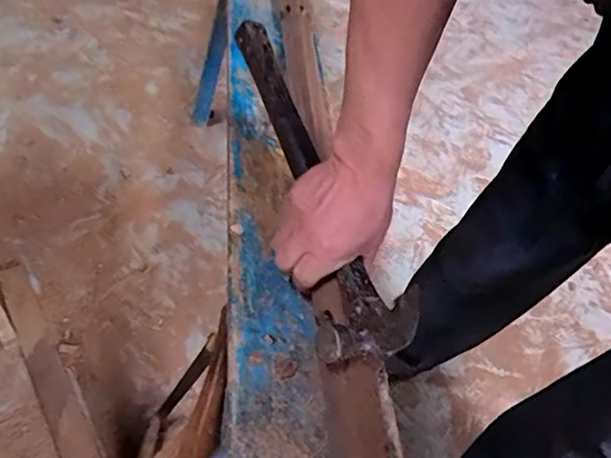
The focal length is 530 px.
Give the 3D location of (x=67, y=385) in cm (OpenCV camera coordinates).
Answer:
(-43.4, 28.6, 97.4)

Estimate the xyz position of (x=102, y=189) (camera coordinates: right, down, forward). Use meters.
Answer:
(-0.497, -0.098, 1.307)

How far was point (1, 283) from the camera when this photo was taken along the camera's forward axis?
43.06 inches

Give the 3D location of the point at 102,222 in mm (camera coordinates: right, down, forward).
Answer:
(-476, -15, 1250)

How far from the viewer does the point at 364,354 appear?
0.430m

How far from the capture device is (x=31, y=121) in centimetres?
146.8

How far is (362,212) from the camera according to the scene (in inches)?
17.89

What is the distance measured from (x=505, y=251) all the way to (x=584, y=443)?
0.757 feet

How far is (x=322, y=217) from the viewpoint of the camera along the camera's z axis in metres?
0.457

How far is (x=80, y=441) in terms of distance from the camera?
912 mm

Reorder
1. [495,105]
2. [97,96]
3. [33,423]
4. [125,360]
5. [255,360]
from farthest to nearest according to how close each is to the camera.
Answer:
1. [495,105]
2. [97,96]
3. [125,360]
4. [33,423]
5. [255,360]

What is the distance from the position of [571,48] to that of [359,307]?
210.0 centimetres

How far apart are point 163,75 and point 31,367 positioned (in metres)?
0.965

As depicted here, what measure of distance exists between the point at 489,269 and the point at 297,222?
0.959 feet

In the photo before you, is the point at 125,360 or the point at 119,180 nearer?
the point at 125,360

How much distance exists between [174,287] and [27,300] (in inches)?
11.50

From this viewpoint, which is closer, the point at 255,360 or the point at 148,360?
the point at 255,360

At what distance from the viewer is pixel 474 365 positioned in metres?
1.093

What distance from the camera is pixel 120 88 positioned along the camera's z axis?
60.73 inches

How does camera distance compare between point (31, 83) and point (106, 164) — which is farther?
point (31, 83)

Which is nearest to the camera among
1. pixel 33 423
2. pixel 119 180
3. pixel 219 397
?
pixel 219 397

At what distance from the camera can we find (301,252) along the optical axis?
477 millimetres

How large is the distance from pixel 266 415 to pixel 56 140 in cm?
119.6
